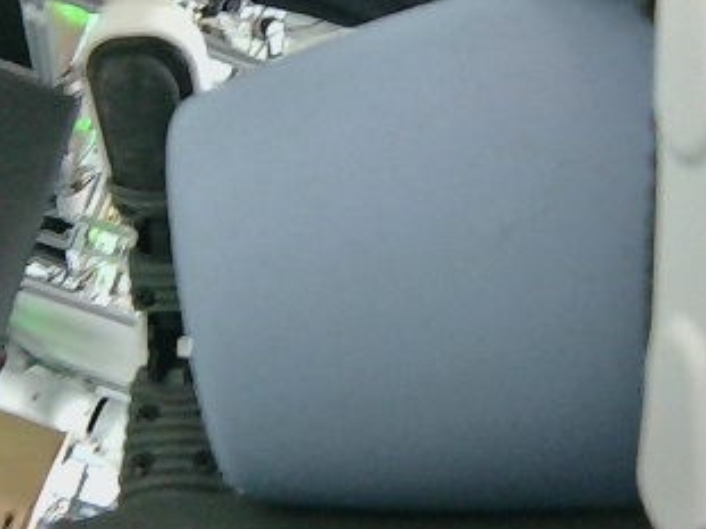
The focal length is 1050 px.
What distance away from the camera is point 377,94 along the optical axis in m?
0.107

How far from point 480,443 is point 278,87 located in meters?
0.044

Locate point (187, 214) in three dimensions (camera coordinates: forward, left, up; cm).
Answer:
(11.4, 1.8, 0.5)

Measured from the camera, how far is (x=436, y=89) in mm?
105

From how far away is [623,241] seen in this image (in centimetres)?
9.7

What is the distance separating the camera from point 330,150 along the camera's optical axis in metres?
0.107

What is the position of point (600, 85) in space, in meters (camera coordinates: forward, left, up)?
(0.100, -0.024, 0.017)

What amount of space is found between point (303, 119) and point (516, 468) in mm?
41

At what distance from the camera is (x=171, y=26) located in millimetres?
176

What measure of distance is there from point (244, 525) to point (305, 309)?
22mm

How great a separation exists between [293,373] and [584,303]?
3.0cm

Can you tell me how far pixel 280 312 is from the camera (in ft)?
0.350

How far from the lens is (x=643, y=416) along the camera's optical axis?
92mm

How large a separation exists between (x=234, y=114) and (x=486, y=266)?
0.113ft

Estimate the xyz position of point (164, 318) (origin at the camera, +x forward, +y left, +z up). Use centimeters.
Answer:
(18.3, 3.2, -0.9)

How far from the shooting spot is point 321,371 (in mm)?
105

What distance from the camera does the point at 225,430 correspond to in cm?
11.2
